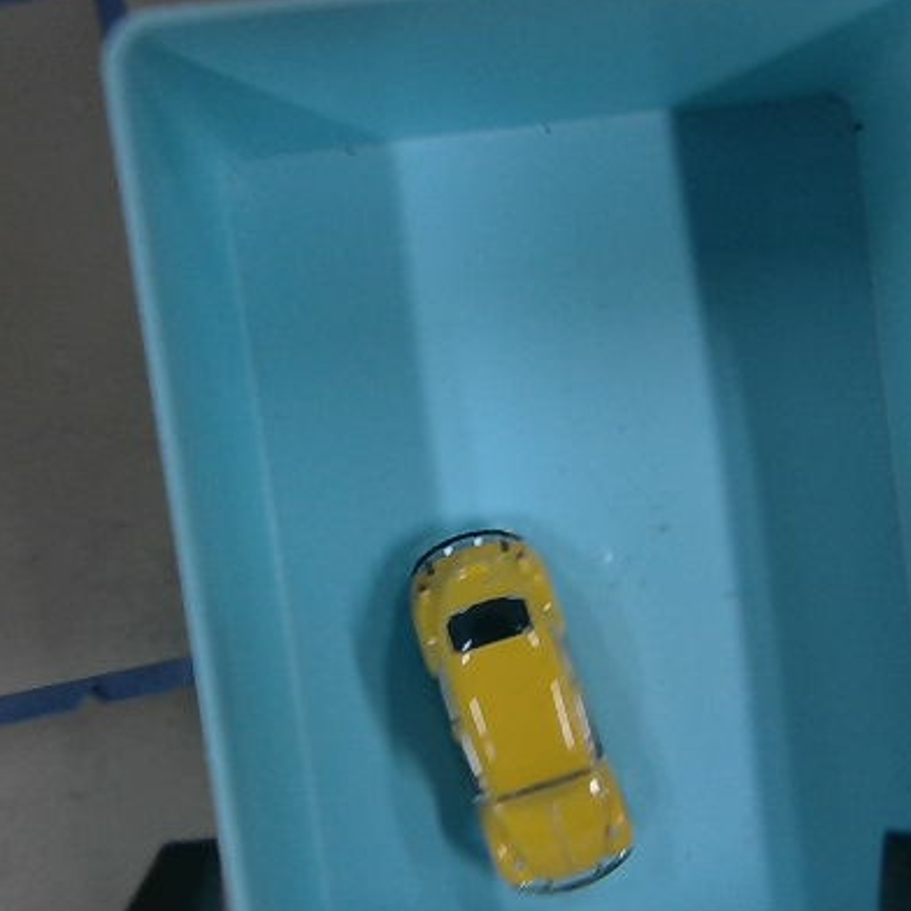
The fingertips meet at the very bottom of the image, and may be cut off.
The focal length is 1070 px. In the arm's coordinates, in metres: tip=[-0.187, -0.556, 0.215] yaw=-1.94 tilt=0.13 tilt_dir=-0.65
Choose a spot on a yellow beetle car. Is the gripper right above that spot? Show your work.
Yellow beetle car: pixel (519, 705)
Where the gripper would land: (486, 680)
Error right in the picture ≈ 0.010 m
Error up in the picture ≈ -0.008 m
Picture right, in the arm's axes = (cos(yaw), sin(yaw)) = (cos(-1.94), sin(-1.94)) = (-0.361, -0.933)
Picture up, in the arm's axes = (-sin(yaw), cos(yaw)) = (0.933, -0.361)
Move = error right · picture right + error up · picture up = 0.010 · (-0.361, -0.933) + (-0.008) · (0.933, -0.361) = (-0.011, -0.006) m
New position = tip + move = (-0.187, -0.556) + (-0.011, -0.006) = (-0.198, -0.562) m
Length of the move = √((-0.011)² + (-0.006)²) = 0.013 m
Lined up (within 0.02 m)? 0.013 < 0.02, so yes
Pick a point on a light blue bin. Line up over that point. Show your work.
Light blue bin: pixel (166, 379)
Where the gripper would land: (486, 680)
Error right in the picture ≈ -0.081 m
Error up in the picture ≈ 0.089 m
Picture right, in the arm's axes = (cos(yaw), sin(yaw)) = (cos(-1.94), sin(-1.94)) = (-0.361, -0.933)
Picture up, in the arm's axes = (-sin(yaw), cos(yaw)) = (0.933, -0.361)
Move = error right · picture right + error up · picture up = -0.081 · (-0.361, -0.933) + 0.089 · (0.933, -0.361) = (0.112, 0.043) m
New position = tip + move = (-0.187, -0.556) + (0.112, 0.043) = (-0.075, -0.513) m
Length of the move = √(0.112² + 0.043²) = 0.120 m
Lined up before moving (within 0.02 m)? 0.120 ≥ 0.02, so no
